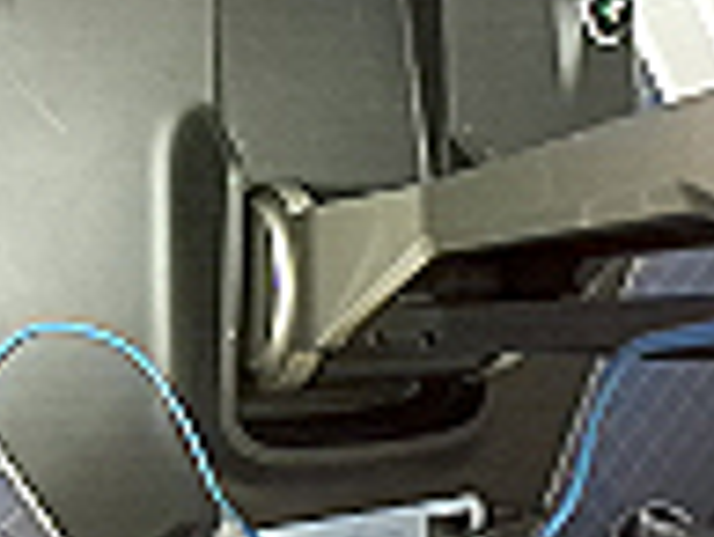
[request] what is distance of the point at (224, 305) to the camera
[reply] about 38 cm
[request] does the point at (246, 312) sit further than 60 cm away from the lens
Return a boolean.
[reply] false
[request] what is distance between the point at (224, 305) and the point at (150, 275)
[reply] about 5 cm
